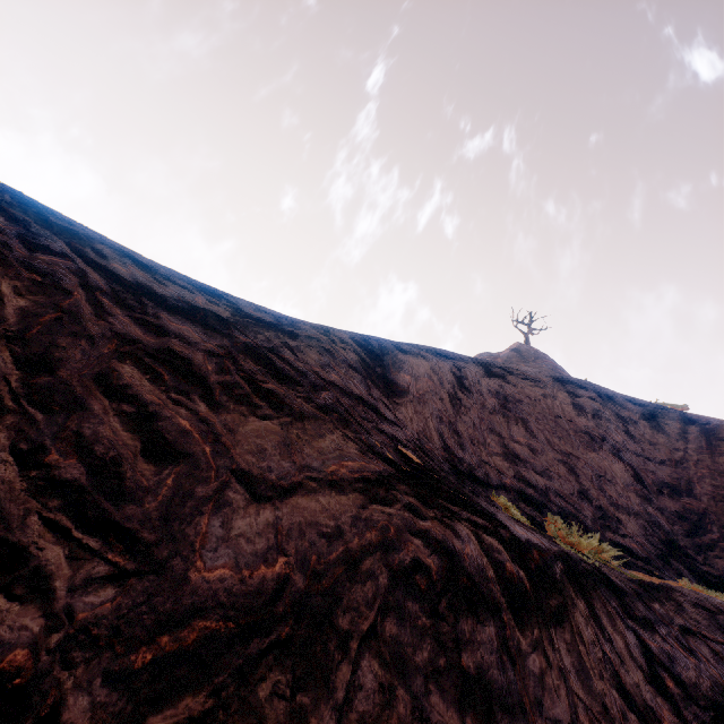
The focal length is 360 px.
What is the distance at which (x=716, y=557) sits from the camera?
841 cm

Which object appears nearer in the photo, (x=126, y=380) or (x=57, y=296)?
(x=126, y=380)

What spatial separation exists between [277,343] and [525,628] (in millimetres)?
4153

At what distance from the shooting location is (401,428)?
19.1 feet

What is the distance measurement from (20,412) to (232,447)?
1.26 m

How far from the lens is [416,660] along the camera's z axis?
2182mm

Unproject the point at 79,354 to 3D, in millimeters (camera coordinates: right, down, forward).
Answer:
(-1999, -52, 2564)

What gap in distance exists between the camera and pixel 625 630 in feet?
12.1

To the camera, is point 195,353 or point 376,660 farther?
point 195,353

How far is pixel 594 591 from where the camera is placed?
3910 millimetres

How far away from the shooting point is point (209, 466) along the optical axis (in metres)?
2.54

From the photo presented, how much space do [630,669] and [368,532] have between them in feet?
9.64

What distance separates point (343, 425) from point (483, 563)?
77.6 inches

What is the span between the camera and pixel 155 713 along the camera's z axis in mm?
1428

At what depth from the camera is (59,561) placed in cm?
161

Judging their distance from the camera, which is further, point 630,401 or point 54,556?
point 630,401

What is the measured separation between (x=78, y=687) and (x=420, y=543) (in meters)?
2.12

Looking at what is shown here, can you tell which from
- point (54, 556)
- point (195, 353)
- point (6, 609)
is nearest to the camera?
point (6, 609)

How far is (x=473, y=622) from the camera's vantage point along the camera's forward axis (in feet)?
8.37

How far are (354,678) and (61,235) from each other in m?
4.66

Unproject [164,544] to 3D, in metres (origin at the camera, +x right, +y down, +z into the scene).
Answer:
(-1.06, 0.98, 1.94)

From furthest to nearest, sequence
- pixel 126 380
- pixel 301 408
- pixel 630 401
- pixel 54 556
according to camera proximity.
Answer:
1. pixel 630 401
2. pixel 301 408
3. pixel 126 380
4. pixel 54 556

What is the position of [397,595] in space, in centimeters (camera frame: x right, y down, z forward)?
(24, 156, 242)
